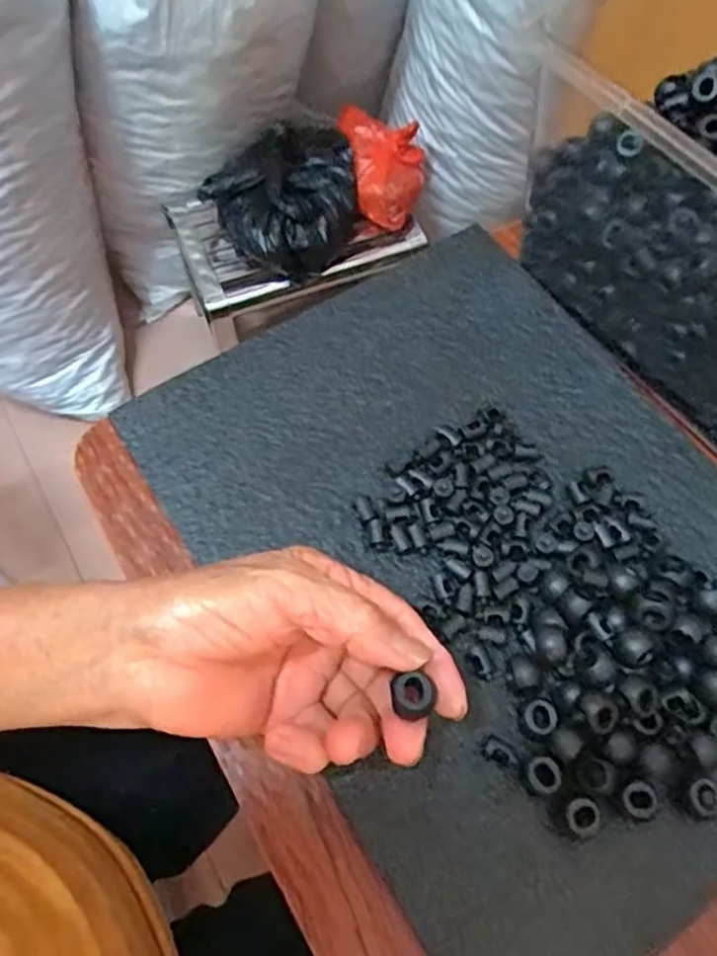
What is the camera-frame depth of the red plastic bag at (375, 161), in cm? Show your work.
Edge pixels: (355, 105), (389, 232)
Physical span parallel to the image plane ≈ 16.5 cm
Apparent span = √((389 - 355)² + (232 - 105)²) = 131 px
Focal length ≈ 700 px
Distance = focal length × physical span / apparent span = 700 × 16.5 / 131 = 88.2 cm
